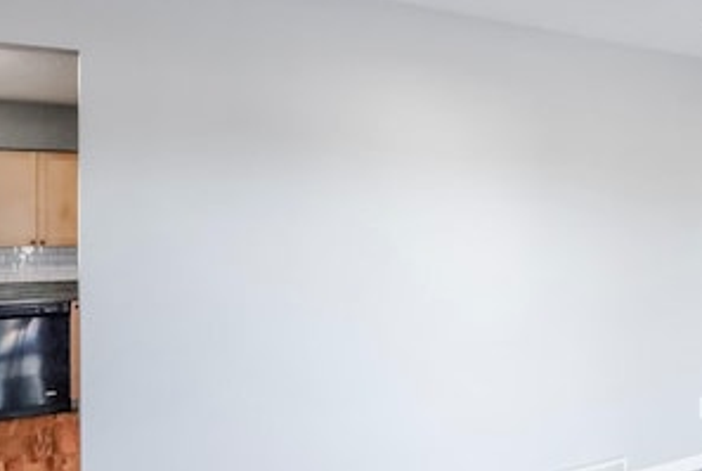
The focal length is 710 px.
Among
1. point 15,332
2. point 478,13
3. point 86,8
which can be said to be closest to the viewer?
point 86,8

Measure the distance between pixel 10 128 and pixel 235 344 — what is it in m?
4.25

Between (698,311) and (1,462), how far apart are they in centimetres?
455

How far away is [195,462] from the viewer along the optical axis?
2.95m

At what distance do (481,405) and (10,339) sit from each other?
414cm

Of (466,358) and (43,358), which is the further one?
(43,358)

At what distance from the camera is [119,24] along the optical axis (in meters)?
2.90

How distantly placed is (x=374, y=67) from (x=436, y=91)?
1.06ft

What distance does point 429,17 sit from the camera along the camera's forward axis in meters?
3.37

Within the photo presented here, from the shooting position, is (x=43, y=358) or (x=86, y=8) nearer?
(x=86, y=8)

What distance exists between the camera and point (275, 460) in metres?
3.06

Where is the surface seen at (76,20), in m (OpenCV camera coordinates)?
(-0.97, -0.78, 2.85)

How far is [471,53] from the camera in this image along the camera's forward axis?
11.4ft

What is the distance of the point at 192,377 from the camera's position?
296 centimetres

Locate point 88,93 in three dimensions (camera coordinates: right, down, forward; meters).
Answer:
(-0.93, -0.51, 2.84)

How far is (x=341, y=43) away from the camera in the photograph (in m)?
3.22

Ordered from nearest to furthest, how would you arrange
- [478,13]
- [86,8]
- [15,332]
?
[86,8]
[478,13]
[15,332]

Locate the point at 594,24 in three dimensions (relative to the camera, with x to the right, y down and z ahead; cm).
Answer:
(124, -107, 350)

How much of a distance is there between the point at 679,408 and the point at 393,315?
2.05 m

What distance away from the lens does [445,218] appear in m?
3.41

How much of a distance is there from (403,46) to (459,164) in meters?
0.61

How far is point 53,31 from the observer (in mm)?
2823

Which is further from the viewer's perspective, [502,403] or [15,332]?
[15,332]
